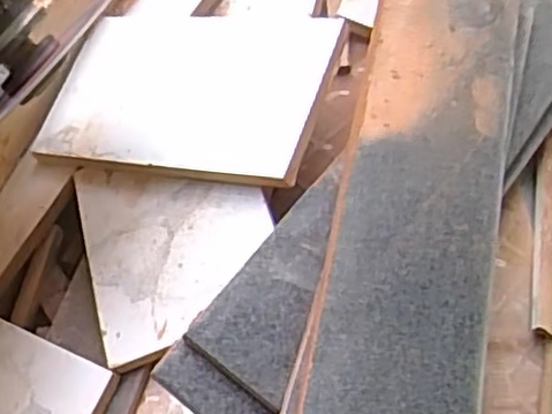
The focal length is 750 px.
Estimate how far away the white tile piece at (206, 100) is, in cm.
37.2
